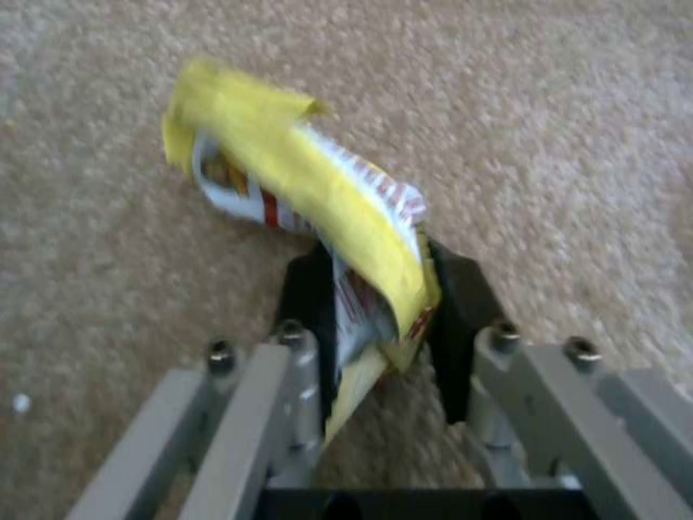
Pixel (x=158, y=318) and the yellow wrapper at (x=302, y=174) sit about 5.6 cm from each other.
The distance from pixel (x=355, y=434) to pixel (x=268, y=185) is 6.0 cm.
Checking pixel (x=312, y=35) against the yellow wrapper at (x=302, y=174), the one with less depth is the yellow wrapper at (x=302, y=174).
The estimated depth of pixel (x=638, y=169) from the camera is 15.9 cm.
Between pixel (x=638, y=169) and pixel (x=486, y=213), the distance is 8.3 cm.
